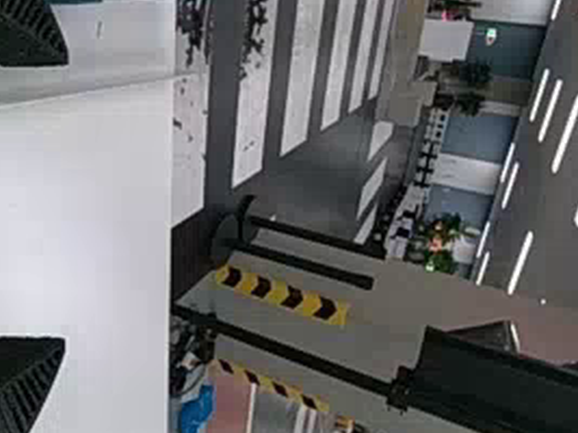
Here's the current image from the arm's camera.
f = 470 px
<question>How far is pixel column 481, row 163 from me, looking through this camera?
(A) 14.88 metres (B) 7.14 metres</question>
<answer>(A) 14.88 metres</answer>
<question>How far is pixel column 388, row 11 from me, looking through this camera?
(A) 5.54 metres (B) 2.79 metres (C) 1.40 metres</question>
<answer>(A) 5.54 metres</answer>
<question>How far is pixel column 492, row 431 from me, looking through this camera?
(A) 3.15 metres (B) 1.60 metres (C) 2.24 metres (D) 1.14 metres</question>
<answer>(B) 1.60 metres</answer>
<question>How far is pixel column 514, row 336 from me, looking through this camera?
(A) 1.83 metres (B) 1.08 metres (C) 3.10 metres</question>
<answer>(A) 1.83 metres</answer>
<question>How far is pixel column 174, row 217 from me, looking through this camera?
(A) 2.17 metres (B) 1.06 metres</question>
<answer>(A) 2.17 metres</answer>
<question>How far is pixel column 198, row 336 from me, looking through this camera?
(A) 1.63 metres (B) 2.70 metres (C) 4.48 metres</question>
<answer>(B) 2.70 metres</answer>
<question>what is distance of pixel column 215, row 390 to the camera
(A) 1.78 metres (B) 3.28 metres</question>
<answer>(B) 3.28 metres</answer>
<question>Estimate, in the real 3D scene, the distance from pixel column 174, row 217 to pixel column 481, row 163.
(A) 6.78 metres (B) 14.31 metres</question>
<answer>(B) 14.31 metres</answer>
